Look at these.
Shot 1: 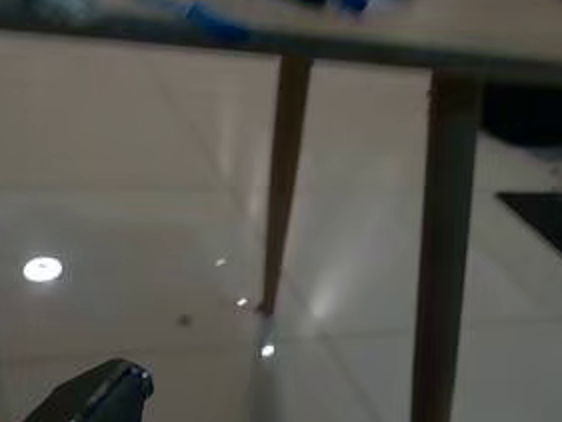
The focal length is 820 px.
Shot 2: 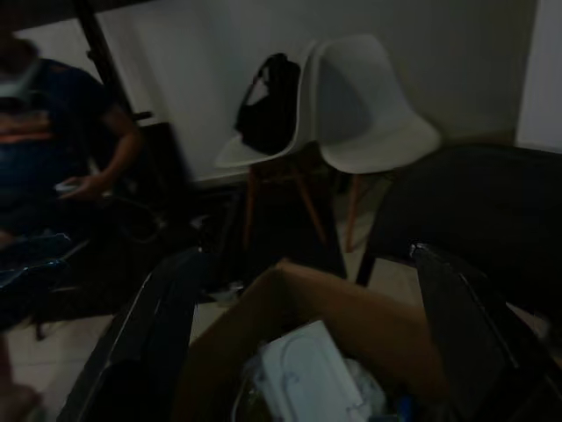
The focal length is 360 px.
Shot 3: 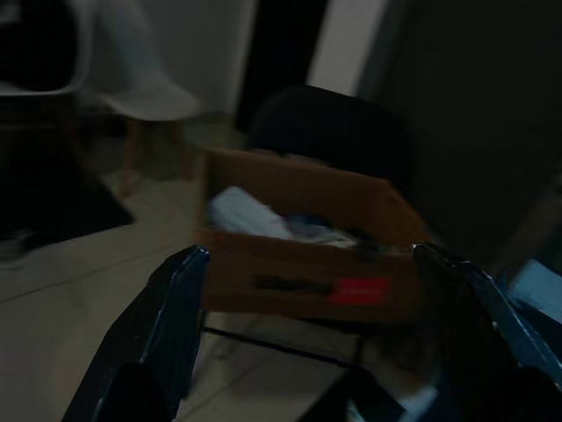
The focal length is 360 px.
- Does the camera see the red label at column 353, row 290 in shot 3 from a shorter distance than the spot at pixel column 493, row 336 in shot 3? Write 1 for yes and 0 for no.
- 0
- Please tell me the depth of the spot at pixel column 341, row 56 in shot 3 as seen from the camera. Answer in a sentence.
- The spot at pixel column 341, row 56 in shot 3 appears at a camera distance of 0.931 metres.
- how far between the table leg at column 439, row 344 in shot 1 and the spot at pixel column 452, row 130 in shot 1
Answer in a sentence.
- The distance separating the table leg at column 439, row 344 in shot 1 and the spot at pixel column 452, row 130 in shot 1 is roughly 0.210 metres.
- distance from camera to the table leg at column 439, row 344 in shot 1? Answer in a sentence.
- The table leg at column 439, row 344 in shot 1 lies at roughly 0.786 metres from the camera.
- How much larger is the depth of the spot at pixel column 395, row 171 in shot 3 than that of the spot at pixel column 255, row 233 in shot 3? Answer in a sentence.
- The extra depth of the spot at pixel column 395, row 171 in shot 3 over the spot at pixel column 255, row 233 in shot 3 is 0.182 metres.
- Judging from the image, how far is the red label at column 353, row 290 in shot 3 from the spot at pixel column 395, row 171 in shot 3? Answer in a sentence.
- The segment joining the red label at column 353, row 290 in shot 3 and the spot at pixel column 395, row 171 in shot 3 has a length of 0.408 metres.
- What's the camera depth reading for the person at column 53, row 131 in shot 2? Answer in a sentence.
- The estimated depth of the person at column 53, row 131 in shot 2 from the camera is 1.114 metres.
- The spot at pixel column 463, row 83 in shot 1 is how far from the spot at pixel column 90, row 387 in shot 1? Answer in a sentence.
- The segment joining the spot at pixel column 90, row 387 in shot 1 and the spot at pixel column 463, row 83 in shot 1 has a length of 0.639 metres.
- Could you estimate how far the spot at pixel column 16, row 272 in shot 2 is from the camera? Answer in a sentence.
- The spot at pixel column 16, row 272 in shot 2 has a depth from the camera of 0.229 metres.
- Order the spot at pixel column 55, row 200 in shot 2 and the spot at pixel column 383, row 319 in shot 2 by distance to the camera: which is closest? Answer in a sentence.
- In the depth comparison of the spot at pixel column 55, row 200 in shot 2 and the spot at pixel column 383, row 319 in shot 2, the closer one is the spot at pixel column 383, row 319 in shot 2.
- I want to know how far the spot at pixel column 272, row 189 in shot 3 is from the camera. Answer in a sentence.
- The camera is separated from the spot at pixel column 272, row 189 in shot 3 by 0.857 metres.
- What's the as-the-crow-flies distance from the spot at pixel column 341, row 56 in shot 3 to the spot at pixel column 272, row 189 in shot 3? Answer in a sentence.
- Measured point to point, the spot at pixel column 341, row 56 in shot 3 and the spot at pixel column 272, row 189 in shot 3 are 0.396 metres apart.
